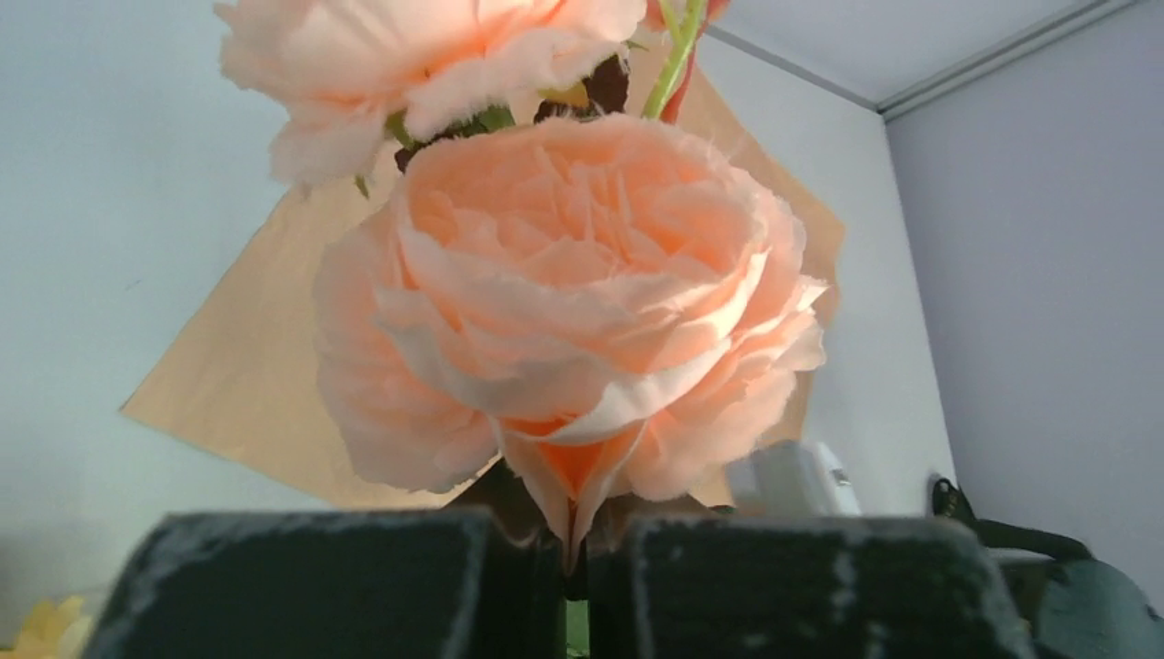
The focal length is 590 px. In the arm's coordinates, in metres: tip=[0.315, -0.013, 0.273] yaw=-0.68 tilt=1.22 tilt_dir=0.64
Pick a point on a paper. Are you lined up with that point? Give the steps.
Paper: pixel (224, 394)
Spot straight below the gripper: (578, 402)
Offset right in the picture ≈ -0.064 m
Offset up in the picture ≈ 0.032 m
Picture right, in the arm's axes = (cos(yaw), sin(yaw)) = (cos(-0.68), sin(-0.68)) = (0.778, -0.629)
Picture up, in the arm's axes = (-sin(yaw), cos(yaw)) = (0.629, 0.778)
Move = offset right · picture right + offset up · picture up = -0.064 · (0.778, -0.629) + 0.032 · (0.629, 0.778) = (-0.030, 0.065) m
New position = tip + move = (0.315, -0.013) + (-0.030, 0.065) = (0.285, 0.052) m
Distance to move = √((-0.030)² + 0.065²) = 0.072 m
Lined up (within 0.02 m)? 0.072 ≥ 0.02, so no
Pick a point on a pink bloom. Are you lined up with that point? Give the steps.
Pink bloom: pixel (353, 61)
Spot straight below the gripper: (578, 402)
Offset right in the picture ≈ -0.068 m
Offset up in the picture ≈ 0.048 m
Picture right, in the arm's axes = (cos(yaw), sin(yaw)) = (cos(-0.68), sin(-0.68)) = (0.778, -0.629)
Picture up, in the arm's axes = (-sin(yaw), cos(yaw)) = (0.629, 0.778)
Move = offset right · picture right + offset up · picture up = -0.068 · (0.778, -0.629) + 0.048 · (0.629, 0.778) = (-0.023, 0.080) m
New position = tip + move = (0.315, -0.013) + (-0.023, 0.080) = (0.292, 0.067) m
Distance to move = √((-0.023)² + 0.080²) = 0.083 m
Lined up (within 0.02 m)? 0.083 ≥ 0.02, so no
